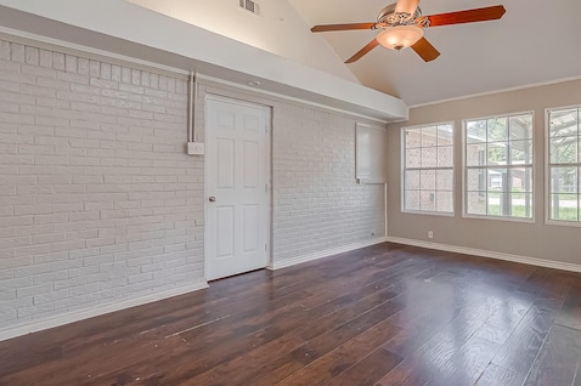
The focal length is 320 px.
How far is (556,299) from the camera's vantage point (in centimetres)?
323

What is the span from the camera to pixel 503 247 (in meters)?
4.81

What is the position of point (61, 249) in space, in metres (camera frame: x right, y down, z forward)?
(-1.92, 0.47, 2.85)

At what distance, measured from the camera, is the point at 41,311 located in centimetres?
278

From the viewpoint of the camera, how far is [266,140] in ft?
14.4

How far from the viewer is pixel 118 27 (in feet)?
8.74

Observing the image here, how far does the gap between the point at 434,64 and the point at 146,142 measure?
3.99 m

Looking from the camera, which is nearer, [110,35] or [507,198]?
[110,35]

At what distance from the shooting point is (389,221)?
6.23 metres

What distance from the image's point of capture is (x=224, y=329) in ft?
8.94

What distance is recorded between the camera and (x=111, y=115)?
3.06 m

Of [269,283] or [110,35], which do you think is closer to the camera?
[110,35]

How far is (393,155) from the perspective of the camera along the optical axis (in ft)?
20.1

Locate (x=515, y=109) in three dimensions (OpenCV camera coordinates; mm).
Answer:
(3332, -1234, 4596)

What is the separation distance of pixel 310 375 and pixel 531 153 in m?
4.50

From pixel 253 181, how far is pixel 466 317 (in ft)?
9.14

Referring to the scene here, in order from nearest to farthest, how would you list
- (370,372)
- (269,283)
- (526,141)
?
(370,372) → (269,283) → (526,141)

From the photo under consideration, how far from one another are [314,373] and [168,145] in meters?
2.55

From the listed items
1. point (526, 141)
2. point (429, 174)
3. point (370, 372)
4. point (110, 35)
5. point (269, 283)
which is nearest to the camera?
point (370, 372)

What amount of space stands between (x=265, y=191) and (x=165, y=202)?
54.3 inches

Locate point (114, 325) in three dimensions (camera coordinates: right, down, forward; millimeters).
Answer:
(-1451, 1097, 2826)

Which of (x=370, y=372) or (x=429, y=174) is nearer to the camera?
(x=370, y=372)

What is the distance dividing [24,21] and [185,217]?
2089mm
